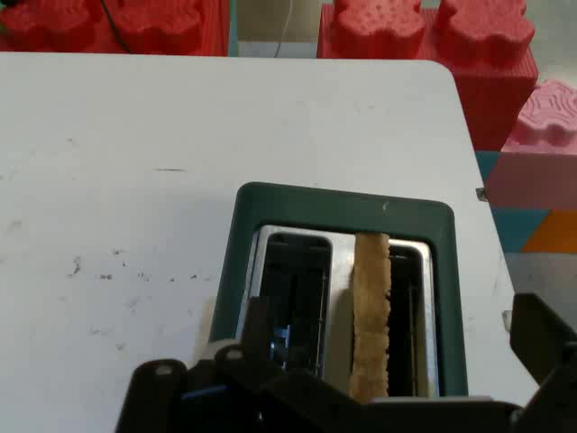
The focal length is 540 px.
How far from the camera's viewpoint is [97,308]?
17.38 inches

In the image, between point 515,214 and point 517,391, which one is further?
point 515,214

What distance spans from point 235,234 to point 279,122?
288 mm

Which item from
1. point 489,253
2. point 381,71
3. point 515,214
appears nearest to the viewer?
point 489,253

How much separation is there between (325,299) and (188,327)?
0.602 ft

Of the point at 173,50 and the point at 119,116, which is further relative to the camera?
the point at 173,50

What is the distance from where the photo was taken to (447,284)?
286 millimetres

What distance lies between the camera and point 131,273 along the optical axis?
1.510 feet

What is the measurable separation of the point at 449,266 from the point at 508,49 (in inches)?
22.32

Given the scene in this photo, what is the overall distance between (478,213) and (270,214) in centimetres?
27.7

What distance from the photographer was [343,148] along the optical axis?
552 mm

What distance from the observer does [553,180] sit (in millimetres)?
949

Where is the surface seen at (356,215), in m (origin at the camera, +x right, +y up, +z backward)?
(0.038, 0.000, -0.305)

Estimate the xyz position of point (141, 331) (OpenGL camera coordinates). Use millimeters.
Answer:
(-116, -91, -431)

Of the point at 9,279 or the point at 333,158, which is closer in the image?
the point at 9,279

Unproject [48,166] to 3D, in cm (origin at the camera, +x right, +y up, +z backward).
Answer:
(-22.9, 4.7, -52.4)

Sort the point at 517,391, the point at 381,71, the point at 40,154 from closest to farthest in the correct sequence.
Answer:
the point at 517,391 → the point at 40,154 → the point at 381,71

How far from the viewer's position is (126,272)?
461mm

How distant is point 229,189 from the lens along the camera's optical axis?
51.5cm

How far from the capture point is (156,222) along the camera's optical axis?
1.611 feet

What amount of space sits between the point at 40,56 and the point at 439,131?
1.462 feet

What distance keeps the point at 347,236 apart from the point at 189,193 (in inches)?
9.89

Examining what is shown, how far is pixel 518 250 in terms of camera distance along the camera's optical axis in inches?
44.84
